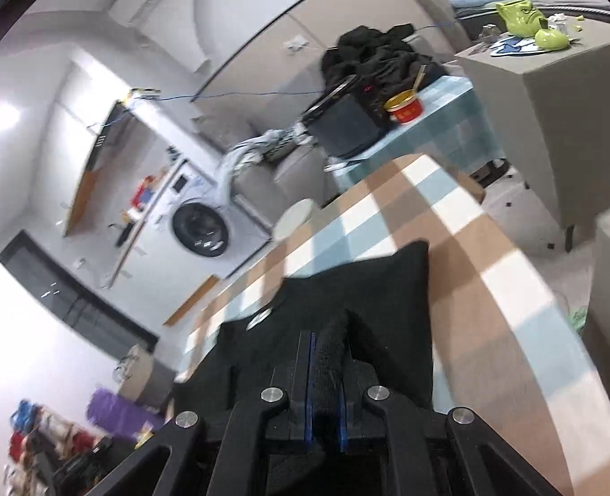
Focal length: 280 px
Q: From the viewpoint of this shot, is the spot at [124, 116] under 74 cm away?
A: No
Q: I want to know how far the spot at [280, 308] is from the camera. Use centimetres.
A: 39.8 cm
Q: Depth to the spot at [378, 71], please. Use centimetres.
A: 97.1 cm
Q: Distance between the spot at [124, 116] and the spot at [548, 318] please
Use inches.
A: 108.4 in
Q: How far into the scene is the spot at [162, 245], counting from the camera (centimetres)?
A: 214.8 cm
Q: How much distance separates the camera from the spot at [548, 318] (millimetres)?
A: 132 mm
